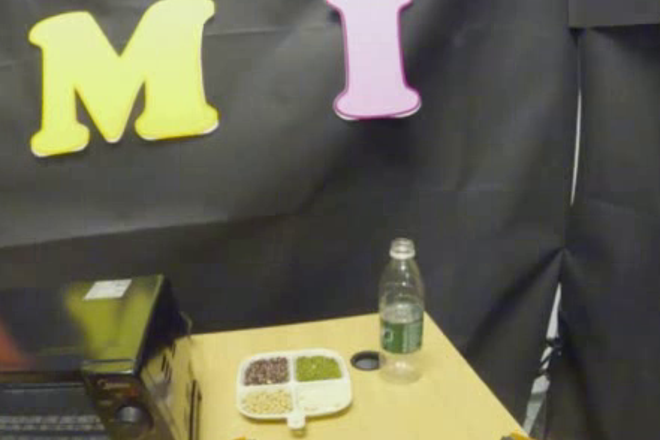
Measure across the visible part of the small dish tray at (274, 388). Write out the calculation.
Real size ≈ 15.2 cm
Edge pixels: (237, 390), (349, 380)
Size in the image = √((349 - 237)² + (390 - 380)²) = 112 px
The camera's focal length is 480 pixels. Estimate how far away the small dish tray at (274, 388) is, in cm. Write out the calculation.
Depth = focal length × real size / size in the image = 480 × 15.2 / 112 = 65.1 cm
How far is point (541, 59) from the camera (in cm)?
88.1
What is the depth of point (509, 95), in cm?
90.1
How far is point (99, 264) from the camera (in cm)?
78.5
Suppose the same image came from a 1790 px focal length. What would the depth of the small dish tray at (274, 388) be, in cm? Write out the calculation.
Depth = focal length × real size / size in the image = 1790 × 15.2 / 112 = 242.9 cm
